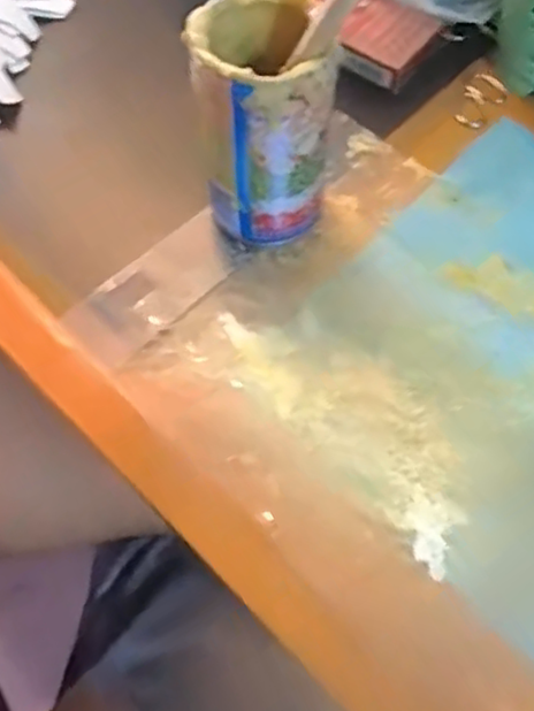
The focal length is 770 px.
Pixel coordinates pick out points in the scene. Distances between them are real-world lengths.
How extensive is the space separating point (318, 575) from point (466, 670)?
68mm

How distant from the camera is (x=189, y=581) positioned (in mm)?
511

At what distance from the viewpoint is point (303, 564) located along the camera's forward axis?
0.350 meters

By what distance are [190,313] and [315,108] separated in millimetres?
126

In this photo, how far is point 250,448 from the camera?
0.368 meters

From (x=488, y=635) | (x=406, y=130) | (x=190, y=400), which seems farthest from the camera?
(x=406, y=130)

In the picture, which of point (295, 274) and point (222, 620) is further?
point (222, 620)

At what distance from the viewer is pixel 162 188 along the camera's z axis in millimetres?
502

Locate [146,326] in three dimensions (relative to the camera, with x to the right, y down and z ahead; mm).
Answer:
(-62, -17, 397)

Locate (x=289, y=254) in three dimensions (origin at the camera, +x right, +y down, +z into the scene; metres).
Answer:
(0.012, -0.056, 0.417)

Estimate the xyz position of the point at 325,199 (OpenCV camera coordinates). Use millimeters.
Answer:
(33, -91, 434)

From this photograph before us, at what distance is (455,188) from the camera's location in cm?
44.0

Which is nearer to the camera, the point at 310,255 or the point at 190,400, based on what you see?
the point at 190,400

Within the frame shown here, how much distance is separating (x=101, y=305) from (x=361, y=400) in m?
0.145

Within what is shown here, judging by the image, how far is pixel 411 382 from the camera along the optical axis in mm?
383

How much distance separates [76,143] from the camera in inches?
18.97

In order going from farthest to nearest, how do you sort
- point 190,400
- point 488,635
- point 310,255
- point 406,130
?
point 406,130 → point 310,255 → point 190,400 → point 488,635

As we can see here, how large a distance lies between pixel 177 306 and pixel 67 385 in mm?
68

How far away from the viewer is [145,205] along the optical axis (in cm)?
50.0

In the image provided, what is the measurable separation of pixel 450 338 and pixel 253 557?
0.471 ft

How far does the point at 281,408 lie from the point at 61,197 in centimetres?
21.6

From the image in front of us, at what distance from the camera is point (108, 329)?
399mm

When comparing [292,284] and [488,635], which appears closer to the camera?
[488,635]
